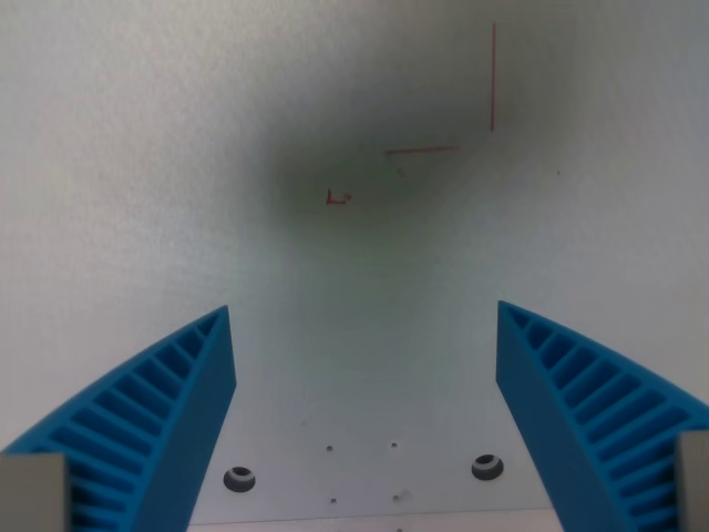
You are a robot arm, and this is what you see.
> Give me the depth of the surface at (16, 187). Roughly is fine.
357mm
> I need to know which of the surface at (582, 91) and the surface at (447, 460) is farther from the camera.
the surface at (447, 460)
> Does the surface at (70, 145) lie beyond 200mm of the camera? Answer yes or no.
yes
